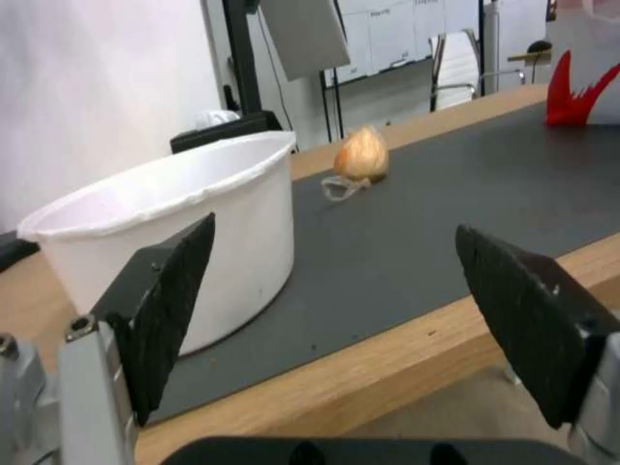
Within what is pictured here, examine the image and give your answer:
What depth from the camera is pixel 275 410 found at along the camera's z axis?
18.7 cm

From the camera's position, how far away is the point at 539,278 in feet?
0.277

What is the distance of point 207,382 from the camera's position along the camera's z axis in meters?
0.212

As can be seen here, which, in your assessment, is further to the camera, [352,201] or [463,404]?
[463,404]

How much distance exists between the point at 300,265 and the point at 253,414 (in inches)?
5.53

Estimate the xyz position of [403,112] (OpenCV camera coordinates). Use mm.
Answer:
(964, -922, 3216)

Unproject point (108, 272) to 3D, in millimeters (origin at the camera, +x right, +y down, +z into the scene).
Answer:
(-127, 19, 198)

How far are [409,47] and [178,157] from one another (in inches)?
119.77

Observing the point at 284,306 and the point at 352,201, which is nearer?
the point at 284,306

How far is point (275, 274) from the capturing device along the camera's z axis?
26.1 centimetres

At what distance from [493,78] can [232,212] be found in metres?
3.812

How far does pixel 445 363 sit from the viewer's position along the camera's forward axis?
0.197m

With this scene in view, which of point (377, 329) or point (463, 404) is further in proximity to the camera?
point (463, 404)

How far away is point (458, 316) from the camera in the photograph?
213 mm

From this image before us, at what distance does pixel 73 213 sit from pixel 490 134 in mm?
607

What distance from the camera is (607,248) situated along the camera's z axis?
23.6 centimetres

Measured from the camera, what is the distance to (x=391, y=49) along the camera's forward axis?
2.889 metres

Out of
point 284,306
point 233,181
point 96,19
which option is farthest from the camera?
point 96,19

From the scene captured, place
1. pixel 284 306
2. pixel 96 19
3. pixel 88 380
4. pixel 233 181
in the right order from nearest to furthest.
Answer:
pixel 88 380 < pixel 233 181 < pixel 284 306 < pixel 96 19

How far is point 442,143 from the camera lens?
1.853ft

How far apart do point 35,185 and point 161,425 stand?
0.757 metres

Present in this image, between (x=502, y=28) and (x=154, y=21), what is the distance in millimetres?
3489

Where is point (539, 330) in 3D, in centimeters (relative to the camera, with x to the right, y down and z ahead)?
(6.1, 2.0, 8.2)
